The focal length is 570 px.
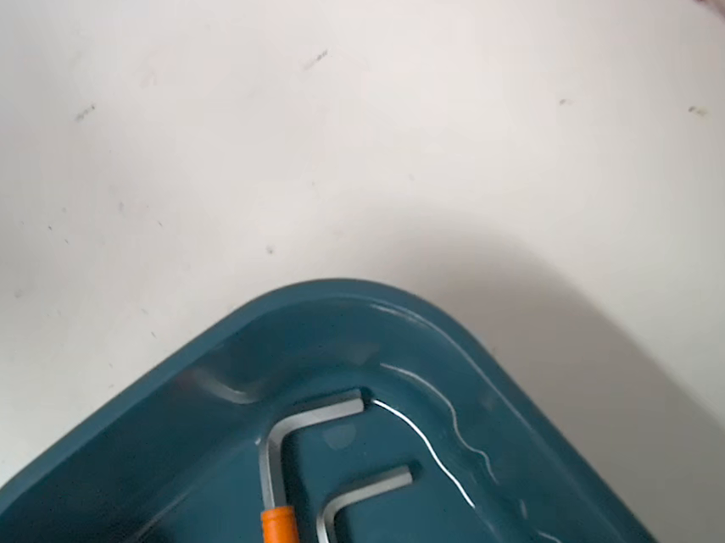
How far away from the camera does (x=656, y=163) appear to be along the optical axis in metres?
0.250

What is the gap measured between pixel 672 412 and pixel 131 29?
295mm

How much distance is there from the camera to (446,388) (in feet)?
0.563

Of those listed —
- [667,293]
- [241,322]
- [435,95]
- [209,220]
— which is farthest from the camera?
[435,95]

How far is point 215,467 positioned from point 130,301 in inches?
3.09

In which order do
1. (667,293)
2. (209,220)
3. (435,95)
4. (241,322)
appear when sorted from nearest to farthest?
(241,322) < (667,293) < (209,220) < (435,95)

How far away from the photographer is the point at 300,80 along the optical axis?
27.6 cm

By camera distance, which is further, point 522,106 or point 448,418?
point 522,106

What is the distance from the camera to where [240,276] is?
9.30 inches

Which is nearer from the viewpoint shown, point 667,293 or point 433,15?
point 667,293

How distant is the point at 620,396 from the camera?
0.212 metres

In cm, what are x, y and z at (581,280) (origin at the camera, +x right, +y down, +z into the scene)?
(8.4, 0.4, 23.1)

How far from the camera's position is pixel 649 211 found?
0.793 feet

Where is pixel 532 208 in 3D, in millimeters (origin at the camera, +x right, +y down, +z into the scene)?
(69, -23, 244)

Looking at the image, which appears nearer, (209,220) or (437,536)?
(437,536)

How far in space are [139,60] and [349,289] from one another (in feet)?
0.653

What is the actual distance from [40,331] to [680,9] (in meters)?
0.317

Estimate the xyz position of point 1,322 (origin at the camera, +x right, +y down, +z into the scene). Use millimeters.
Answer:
(-156, 20, 232)

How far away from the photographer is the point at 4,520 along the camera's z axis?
0.142 metres

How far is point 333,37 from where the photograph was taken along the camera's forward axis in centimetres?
28.6

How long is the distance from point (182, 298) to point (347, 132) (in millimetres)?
101

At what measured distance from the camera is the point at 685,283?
229 millimetres

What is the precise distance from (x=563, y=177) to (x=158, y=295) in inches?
6.94
